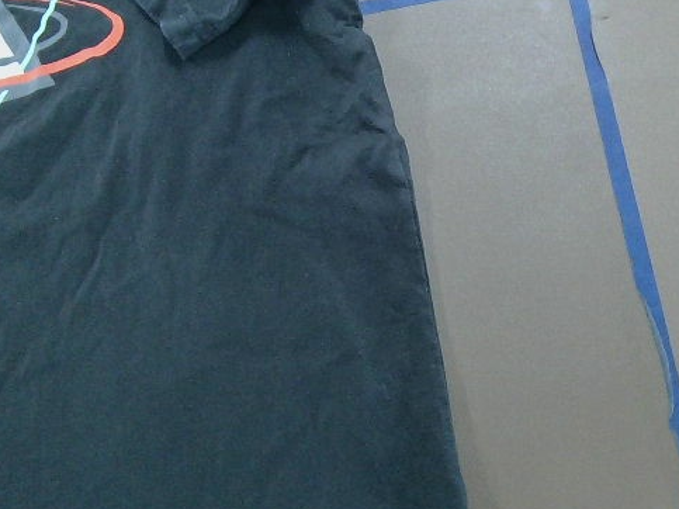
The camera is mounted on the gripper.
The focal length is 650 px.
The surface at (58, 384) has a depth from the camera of 14.0 inches.
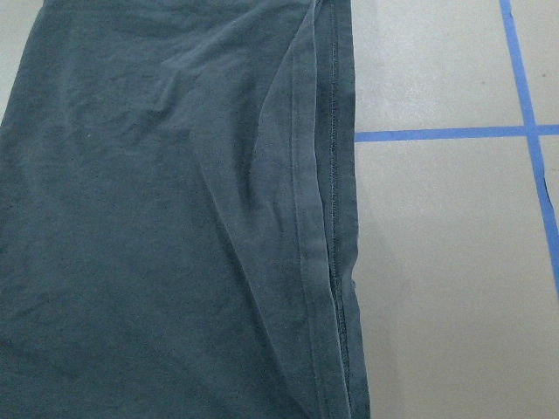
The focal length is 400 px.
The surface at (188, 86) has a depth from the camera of 16.0 inches.
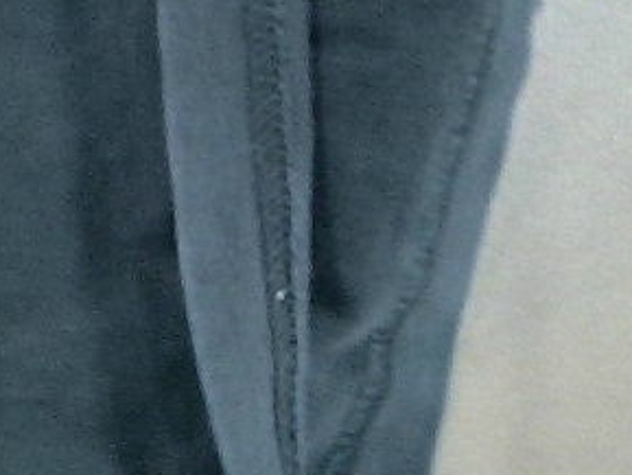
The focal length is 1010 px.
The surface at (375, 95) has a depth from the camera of 7.2 inches.
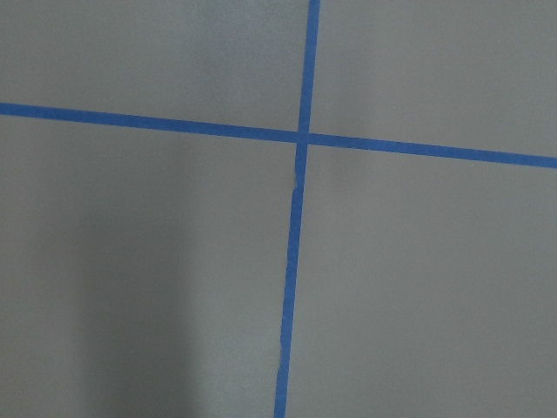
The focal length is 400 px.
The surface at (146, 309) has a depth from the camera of 13.3 inches.
